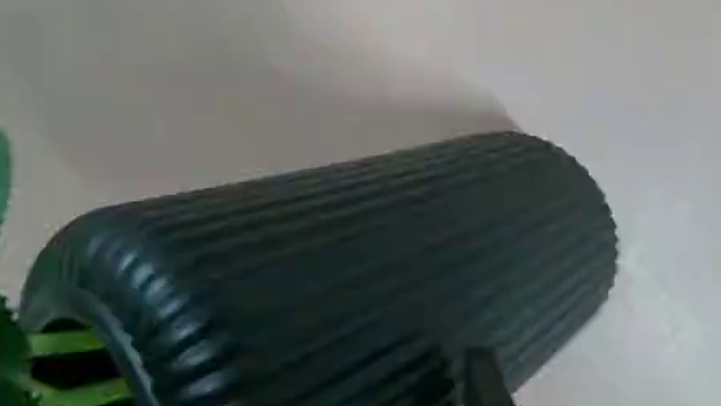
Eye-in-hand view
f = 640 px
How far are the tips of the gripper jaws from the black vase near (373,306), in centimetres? Around 3.4 centimetres to the black vase near (373,306).
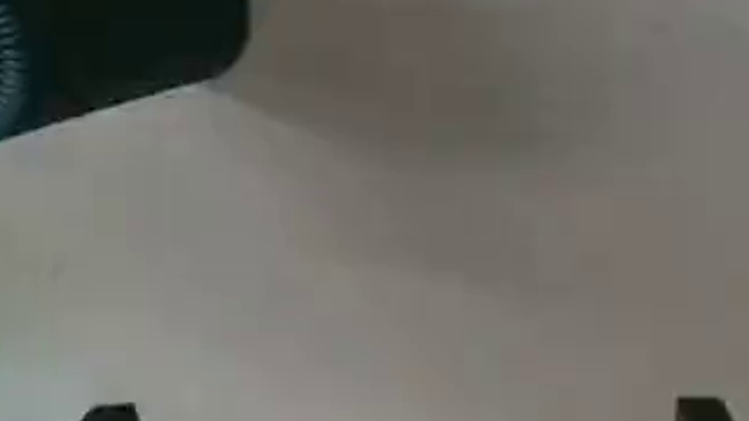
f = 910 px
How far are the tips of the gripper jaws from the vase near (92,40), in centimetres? Around 36.1 centimetres to the vase near (92,40).
